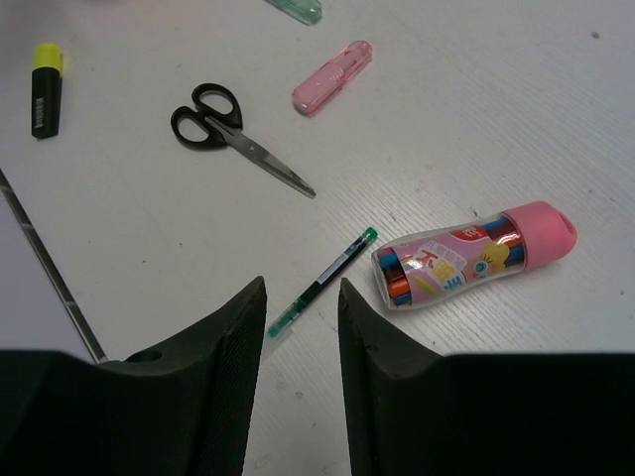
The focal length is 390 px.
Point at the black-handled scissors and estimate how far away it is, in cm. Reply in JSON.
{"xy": [234, 134], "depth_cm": 35.0}
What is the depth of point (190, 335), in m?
0.09
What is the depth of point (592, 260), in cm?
27.3
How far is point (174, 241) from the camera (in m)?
0.33
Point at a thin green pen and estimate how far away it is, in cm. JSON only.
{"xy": [322, 280], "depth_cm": 29.6}
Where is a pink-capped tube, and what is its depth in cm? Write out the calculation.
Location: (474, 258)
Opposite edges: (466, 224), (485, 282)
Size in the image = √((485 − 466)² + (282 − 224)²) = 61 px
True size ≈ 4.0 cm
Depth = focal length × true size ÷ size in the image = 390 × 4.0 ÷ 61 = 25.6 cm
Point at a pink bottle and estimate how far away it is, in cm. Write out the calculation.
Location: (332, 77)
Opposite edges: (296, 109), (368, 43)
Size in the image = √((368 − 296)² + (109 − 43)²) = 98 px
True size ≈ 8.8 cm
Depth = focal length × true size ÷ size in the image = 390 × 8.8 ÷ 98 = 35.0 cm
